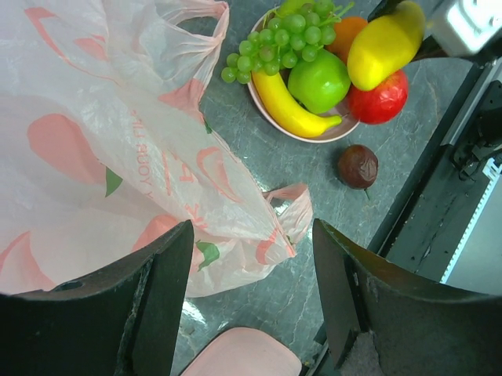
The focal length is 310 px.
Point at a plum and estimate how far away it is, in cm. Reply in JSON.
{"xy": [358, 162], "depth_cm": 41.7}
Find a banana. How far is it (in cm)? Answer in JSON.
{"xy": [290, 115], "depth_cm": 39.7}
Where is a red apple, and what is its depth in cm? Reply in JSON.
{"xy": [375, 106], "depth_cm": 39.1}
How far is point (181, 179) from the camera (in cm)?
23.5
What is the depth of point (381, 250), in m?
0.490
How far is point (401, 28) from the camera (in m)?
0.330
